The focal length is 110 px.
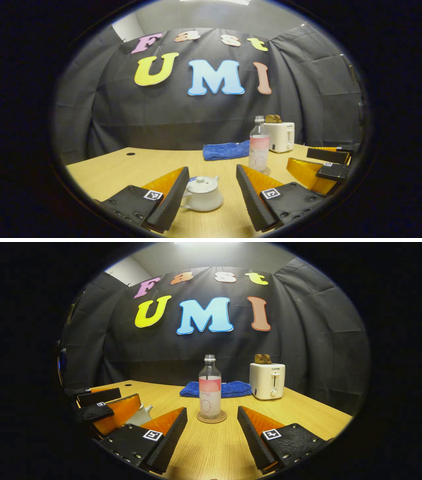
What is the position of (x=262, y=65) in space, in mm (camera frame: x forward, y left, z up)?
(703, -462, 574)

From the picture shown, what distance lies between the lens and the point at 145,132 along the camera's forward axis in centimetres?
60.1

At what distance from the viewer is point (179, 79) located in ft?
2.082

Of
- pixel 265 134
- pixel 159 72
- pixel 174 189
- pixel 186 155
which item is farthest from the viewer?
pixel 159 72

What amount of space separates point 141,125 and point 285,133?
2.786 feet

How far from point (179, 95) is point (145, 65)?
1.444 ft

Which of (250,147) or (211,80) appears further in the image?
(211,80)

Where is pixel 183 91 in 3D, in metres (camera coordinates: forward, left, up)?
(0.633, 0.172, 0.235)

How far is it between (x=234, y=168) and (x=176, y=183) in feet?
1.000

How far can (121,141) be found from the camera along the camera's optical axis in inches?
22.86

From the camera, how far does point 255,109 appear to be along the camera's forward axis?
0.669 meters

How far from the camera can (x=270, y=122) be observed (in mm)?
547

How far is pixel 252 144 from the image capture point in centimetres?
28.1

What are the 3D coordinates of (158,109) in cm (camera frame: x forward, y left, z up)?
(61.2, 32.7, 10.5)

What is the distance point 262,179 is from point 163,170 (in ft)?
1.142

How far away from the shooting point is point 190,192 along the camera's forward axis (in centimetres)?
13.6

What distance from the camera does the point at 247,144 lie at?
556mm

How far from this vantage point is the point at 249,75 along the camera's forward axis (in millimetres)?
683

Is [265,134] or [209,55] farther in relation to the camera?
[209,55]

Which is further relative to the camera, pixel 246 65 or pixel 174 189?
pixel 246 65

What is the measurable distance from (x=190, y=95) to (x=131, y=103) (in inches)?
16.95

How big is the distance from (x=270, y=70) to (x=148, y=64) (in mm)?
1017

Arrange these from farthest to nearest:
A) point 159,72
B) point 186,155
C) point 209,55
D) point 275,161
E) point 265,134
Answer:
point 209,55
point 159,72
point 186,155
point 275,161
point 265,134
